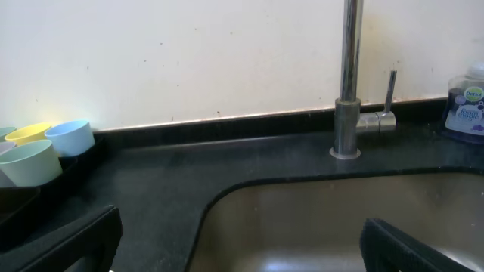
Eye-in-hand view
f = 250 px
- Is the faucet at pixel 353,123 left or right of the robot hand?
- right
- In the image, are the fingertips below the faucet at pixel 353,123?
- yes
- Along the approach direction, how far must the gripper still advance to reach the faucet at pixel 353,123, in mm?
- about 269 mm
